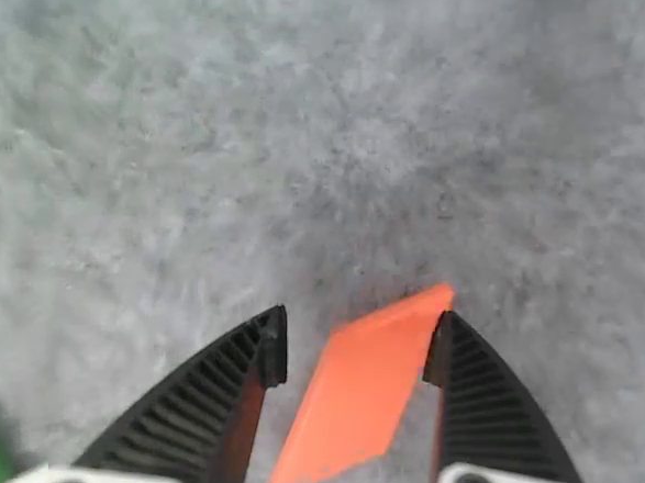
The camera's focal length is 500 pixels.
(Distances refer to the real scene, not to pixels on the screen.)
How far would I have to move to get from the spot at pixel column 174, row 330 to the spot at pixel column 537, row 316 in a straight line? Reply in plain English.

Estimated: 106 millimetres.

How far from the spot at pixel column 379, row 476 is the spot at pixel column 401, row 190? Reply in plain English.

Around 87 millimetres, point to point.

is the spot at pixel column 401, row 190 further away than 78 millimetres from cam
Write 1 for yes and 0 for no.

1

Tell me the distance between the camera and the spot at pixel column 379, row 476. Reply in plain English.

Somewhere near 153 millimetres.

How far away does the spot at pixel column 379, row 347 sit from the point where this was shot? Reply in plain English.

Maybe 139 millimetres.

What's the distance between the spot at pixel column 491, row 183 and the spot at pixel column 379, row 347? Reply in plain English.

My estimate is 56 millimetres.

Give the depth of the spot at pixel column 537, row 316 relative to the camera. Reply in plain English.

It's roughly 150 millimetres from the lens.

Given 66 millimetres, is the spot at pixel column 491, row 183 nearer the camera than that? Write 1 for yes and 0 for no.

0

